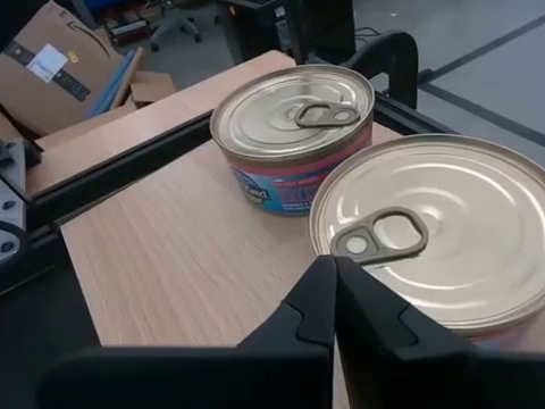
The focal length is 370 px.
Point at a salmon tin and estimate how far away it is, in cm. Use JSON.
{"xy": [291, 125], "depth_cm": 18.7}
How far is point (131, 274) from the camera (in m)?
0.187
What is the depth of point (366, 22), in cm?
263.6
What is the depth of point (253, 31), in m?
1.933
